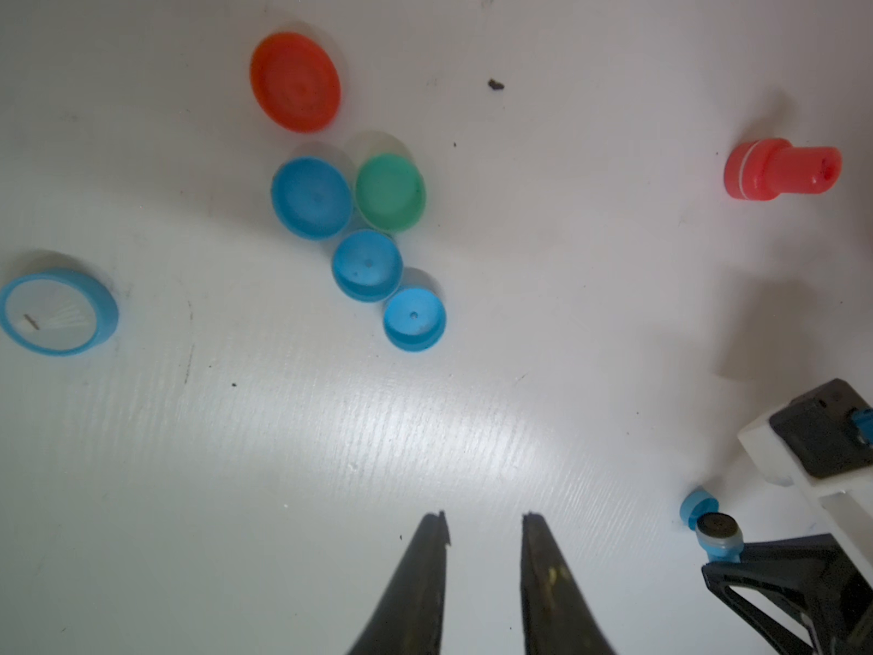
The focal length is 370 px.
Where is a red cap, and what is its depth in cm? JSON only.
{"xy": [294, 83], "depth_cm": 12.1}
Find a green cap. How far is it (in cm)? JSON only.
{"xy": [391, 192], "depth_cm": 13.8}
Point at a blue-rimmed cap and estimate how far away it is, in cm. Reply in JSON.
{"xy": [55, 312], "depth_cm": 11.7}
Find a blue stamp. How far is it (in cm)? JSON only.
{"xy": [715, 530], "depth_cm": 24.3}
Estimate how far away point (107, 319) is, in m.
0.123
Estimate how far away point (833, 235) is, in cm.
21.9
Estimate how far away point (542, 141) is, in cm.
15.2
